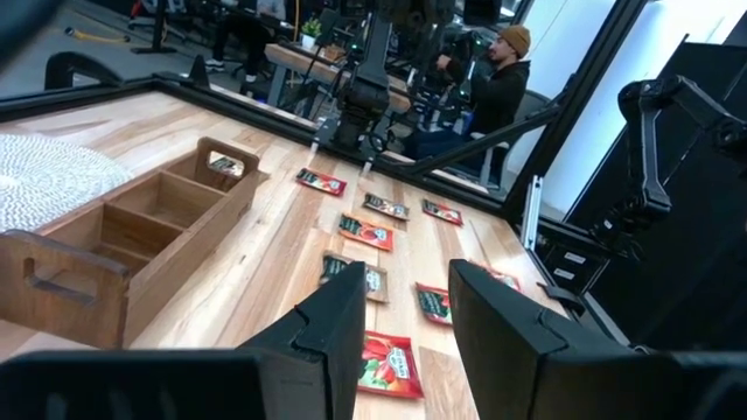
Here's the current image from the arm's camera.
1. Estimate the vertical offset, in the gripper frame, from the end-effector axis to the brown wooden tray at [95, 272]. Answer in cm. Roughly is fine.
Move the gripper 5 centimetres down.
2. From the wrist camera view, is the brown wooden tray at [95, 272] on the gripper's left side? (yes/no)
Yes
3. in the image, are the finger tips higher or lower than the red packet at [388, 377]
The finger tips are higher in the image.
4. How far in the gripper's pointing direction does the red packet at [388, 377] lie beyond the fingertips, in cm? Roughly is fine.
Still 14 centimetres.
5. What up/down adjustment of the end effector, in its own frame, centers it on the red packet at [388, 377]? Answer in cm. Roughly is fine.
Shift 17 centimetres down.
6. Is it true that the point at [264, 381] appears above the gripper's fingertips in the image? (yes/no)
No.
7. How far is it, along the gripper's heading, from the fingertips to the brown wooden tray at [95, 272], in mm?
Looks like 91 millimetres.
